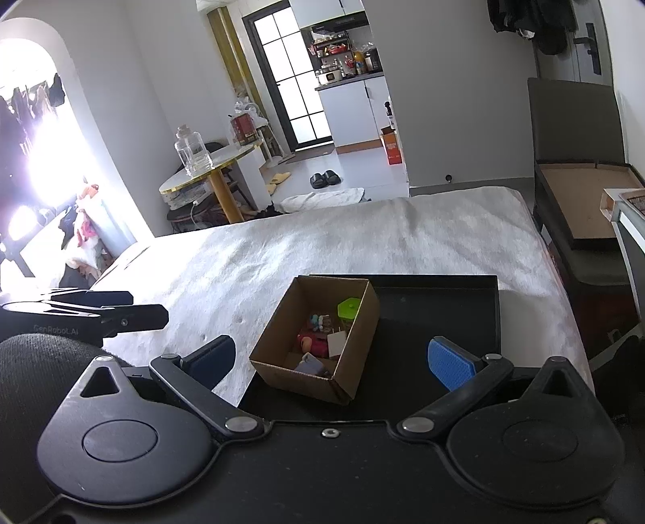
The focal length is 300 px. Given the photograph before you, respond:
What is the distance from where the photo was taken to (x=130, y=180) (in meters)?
1.514

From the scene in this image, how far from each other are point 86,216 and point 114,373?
109.40 inches

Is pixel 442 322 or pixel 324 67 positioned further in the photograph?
pixel 324 67

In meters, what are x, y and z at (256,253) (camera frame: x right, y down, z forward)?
(-0.227, -0.036, 0.902)

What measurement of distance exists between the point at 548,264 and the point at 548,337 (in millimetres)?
182

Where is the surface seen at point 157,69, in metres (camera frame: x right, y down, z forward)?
(-1.202, -1.357, 1.497)

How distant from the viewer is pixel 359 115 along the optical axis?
2.582 meters

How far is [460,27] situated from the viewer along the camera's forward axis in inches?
41.73

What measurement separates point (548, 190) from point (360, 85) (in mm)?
2274

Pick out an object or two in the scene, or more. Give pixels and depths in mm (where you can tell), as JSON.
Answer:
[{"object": "white card", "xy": [337, 344]}, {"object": "lilac block", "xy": [309, 366]}, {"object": "black tray", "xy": [444, 306], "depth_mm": 519}, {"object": "green hexagonal container", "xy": [349, 308]}, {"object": "glass jar", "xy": [192, 155]}, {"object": "brown cardboard box", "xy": [363, 343], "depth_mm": 458}]

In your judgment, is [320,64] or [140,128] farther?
[320,64]

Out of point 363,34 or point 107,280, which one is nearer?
point 107,280

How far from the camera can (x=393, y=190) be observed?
195.7 centimetres

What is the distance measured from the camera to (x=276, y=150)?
3329 millimetres

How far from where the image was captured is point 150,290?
917 mm

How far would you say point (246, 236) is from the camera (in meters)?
1.012

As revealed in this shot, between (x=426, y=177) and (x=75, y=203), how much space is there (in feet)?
9.532

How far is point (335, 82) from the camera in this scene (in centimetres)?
243.0
